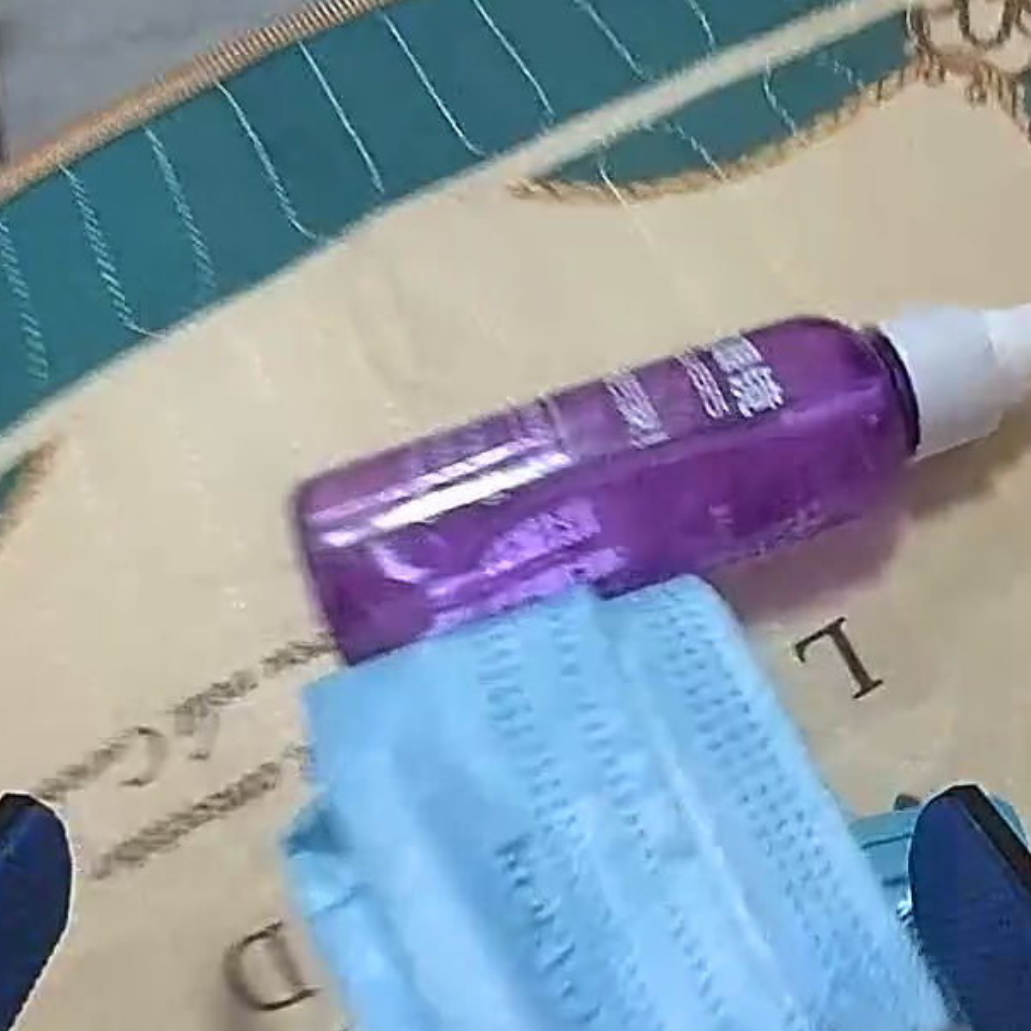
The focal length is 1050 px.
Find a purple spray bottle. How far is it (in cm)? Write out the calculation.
Pixel: (707, 458)
Edges: (668, 358), (731, 560)
Size in the image = √((731 − 668)² + (560 − 358)²) = 212 px
Real size ≈ 2.9 cm
Depth = focal length × real size ÷ size in the image = 1050 × 2.9 ÷ 212 = 14.4 cm
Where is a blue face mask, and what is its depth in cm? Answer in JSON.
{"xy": [574, 866], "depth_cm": 11.3}
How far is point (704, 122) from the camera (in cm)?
18.9
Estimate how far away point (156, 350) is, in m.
0.19
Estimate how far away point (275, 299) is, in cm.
18.8
